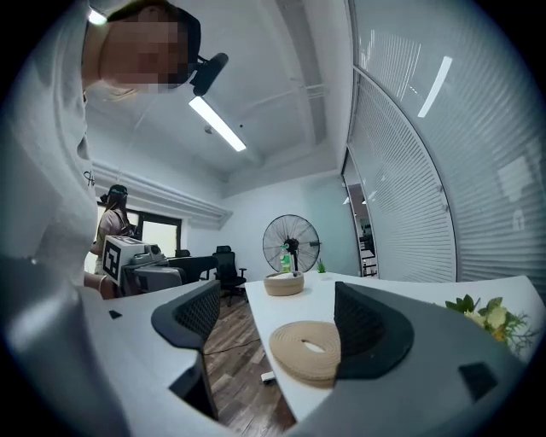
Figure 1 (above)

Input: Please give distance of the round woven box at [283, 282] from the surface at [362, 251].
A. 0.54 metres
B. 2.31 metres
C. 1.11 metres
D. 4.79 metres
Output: B. 2.31 metres
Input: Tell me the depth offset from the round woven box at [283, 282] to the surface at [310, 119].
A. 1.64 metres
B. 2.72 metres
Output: A. 1.64 metres
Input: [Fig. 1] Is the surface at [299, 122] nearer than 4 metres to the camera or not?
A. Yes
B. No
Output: A. Yes
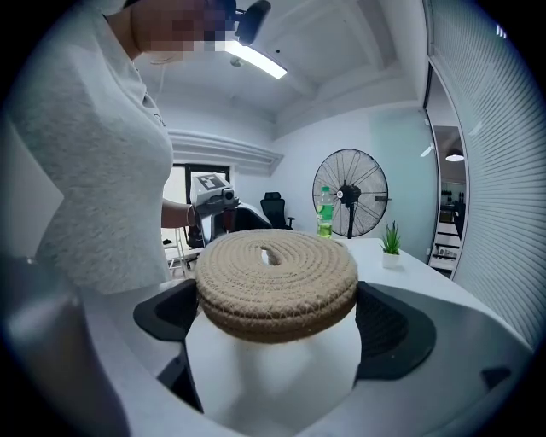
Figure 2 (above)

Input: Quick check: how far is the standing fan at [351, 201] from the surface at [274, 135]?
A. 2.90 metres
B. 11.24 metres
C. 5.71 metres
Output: A. 2.90 metres
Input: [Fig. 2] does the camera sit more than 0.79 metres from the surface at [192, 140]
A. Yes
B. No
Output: A. Yes
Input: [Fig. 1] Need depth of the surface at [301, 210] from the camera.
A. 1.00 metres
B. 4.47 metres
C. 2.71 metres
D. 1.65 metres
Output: C. 2.71 metres
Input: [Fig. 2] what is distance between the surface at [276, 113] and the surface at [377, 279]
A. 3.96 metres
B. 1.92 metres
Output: A. 3.96 metres
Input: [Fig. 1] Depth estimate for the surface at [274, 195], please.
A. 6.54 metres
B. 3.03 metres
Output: B. 3.03 metres
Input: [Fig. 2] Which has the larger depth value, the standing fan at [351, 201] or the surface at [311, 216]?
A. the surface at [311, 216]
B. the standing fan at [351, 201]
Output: A. the surface at [311, 216]
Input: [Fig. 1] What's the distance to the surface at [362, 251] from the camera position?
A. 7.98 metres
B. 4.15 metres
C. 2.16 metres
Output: C. 2.16 metres
